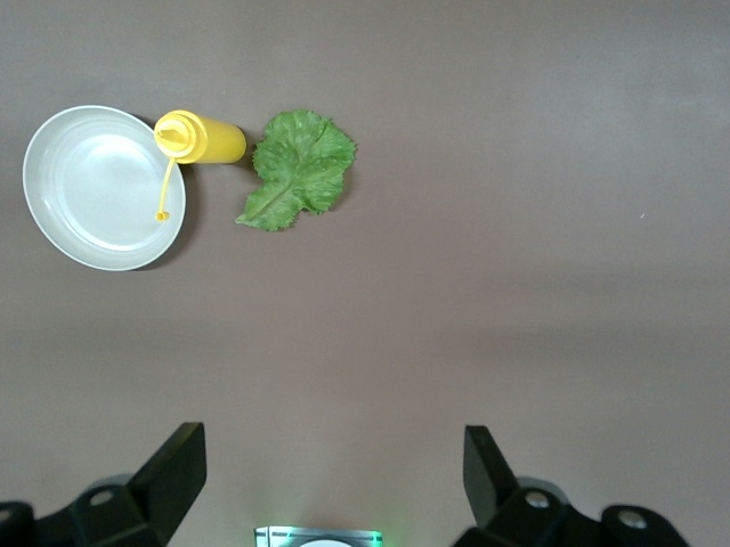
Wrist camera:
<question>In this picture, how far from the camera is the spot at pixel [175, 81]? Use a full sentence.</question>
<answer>Relative to the camera, the spot at pixel [175, 81] sits at a depth of 52.1 centimeters.</answer>
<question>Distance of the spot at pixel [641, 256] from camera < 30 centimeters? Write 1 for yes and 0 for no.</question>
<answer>0</answer>
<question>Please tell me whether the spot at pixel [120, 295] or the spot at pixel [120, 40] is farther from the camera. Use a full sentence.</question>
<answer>Ranking the spot at pixel [120, 295] and the spot at pixel [120, 40] by depth, the farther comes out as the spot at pixel [120, 295].</answer>
